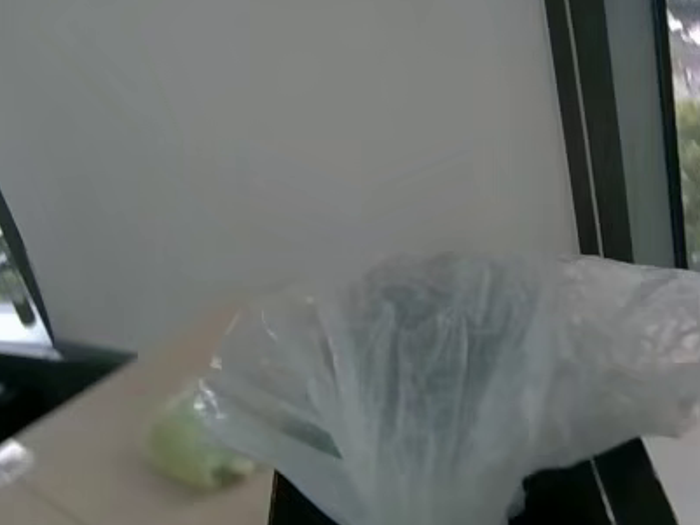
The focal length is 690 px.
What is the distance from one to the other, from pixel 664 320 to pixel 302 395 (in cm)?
3.8

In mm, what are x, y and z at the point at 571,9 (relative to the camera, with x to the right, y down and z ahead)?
(222, -254, 674)

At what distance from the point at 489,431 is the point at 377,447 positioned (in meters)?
0.010

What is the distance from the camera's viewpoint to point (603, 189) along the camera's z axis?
74.3 centimetres

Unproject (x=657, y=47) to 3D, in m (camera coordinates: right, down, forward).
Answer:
(0.328, -0.229, 0.717)

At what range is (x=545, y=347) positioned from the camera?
0.072 meters

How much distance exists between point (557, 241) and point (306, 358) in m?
0.752

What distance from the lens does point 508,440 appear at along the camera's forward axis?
0.064 metres

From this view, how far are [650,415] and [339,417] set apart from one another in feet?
0.103

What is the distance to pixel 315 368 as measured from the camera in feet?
0.243

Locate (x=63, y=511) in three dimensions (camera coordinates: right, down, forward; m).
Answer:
(-0.263, 0.229, 0.643)

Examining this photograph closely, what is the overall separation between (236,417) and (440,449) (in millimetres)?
23

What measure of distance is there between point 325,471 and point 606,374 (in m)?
0.030

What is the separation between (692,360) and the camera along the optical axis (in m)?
0.068

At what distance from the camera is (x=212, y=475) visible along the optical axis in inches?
23.05

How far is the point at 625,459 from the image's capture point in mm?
67

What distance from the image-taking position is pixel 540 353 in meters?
0.071

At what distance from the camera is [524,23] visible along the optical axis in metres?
0.706
